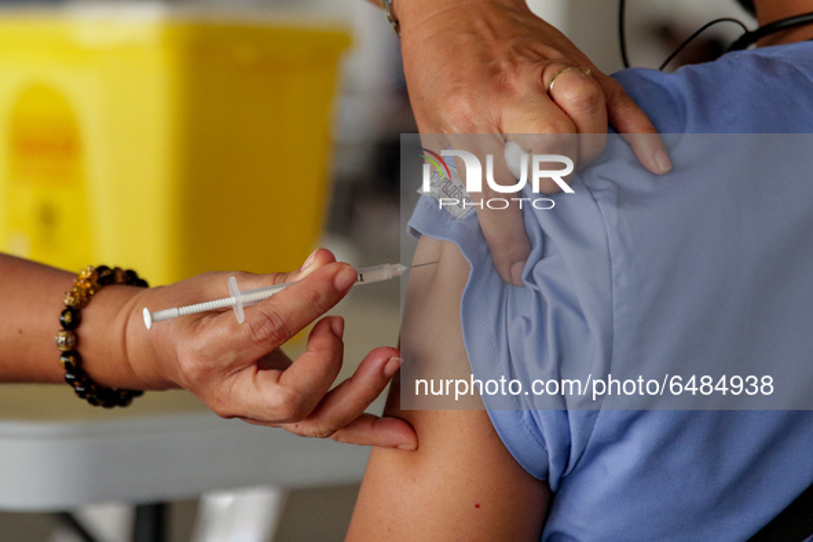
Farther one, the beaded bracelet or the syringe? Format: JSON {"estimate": "beaded bracelet"}
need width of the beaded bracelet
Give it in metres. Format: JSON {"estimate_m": 0.071}
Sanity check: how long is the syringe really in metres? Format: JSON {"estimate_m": 0.131}
